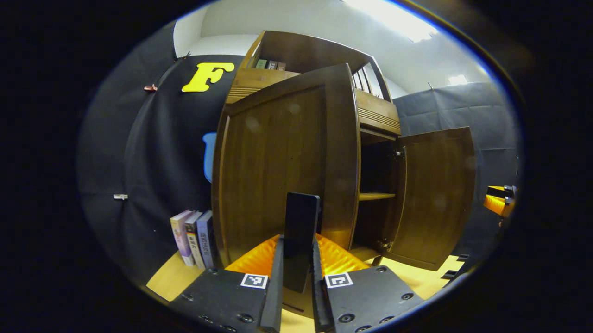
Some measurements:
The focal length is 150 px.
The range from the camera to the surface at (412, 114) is 93.1 cm.
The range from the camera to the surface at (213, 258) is 38.8 cm.
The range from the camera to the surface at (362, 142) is 53.8 cm.
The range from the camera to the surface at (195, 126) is 62.2 cm.
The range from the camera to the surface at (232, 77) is 70.3 cm.
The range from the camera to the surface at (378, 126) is 38.6 cm.
